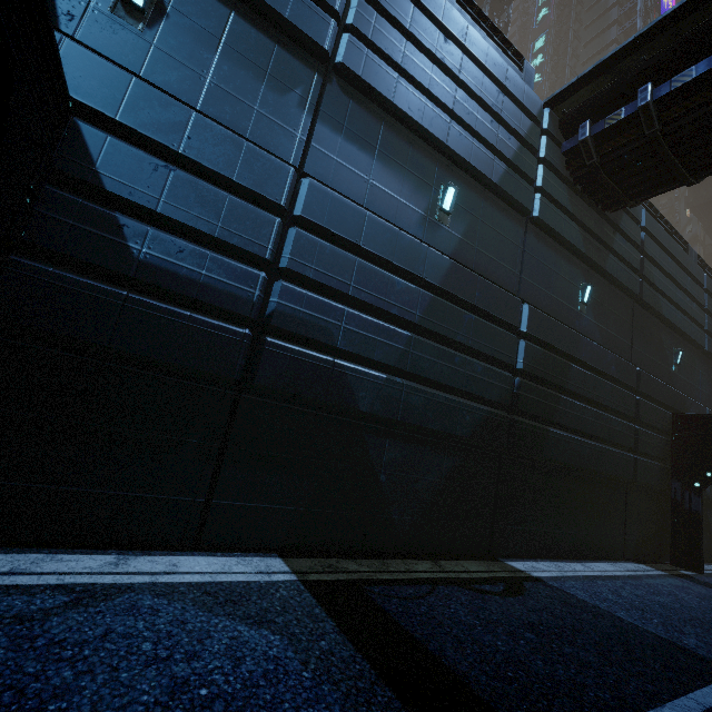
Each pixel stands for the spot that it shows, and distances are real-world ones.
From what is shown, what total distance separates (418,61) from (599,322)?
28.5 ft

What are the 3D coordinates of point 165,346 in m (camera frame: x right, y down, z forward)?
(-2.47, -0.12, 4.61)

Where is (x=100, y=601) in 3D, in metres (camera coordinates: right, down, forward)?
(-2.34, 2.25, 3.26)

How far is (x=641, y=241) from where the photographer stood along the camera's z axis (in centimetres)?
1262

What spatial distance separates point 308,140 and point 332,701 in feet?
24.7

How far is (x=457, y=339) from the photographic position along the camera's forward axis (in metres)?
7.38

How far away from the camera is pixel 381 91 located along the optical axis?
688 centimetres

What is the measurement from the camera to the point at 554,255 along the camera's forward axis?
992 centimetres

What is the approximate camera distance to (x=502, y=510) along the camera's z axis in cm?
795

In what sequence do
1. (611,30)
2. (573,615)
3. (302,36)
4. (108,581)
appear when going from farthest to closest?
(611,30) → (302,36) → (573,615) → (108,581)

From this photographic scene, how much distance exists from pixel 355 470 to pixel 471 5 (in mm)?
11938

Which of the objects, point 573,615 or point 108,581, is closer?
point 108,581

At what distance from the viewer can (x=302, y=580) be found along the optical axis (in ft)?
15.1

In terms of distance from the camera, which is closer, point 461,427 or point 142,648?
point 142,648

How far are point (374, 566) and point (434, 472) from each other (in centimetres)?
215

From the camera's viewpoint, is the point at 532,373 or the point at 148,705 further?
the point at 532,373

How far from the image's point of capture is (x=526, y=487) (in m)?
8.45

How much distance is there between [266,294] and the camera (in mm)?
5781

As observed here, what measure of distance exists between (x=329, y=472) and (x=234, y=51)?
6.92 m

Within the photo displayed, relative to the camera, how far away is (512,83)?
9.20m

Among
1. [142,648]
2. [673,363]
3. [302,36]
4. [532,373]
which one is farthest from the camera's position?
[673,363]

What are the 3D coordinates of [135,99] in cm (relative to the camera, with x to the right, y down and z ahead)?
(-290, -337, 468)

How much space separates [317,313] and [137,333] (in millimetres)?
2526
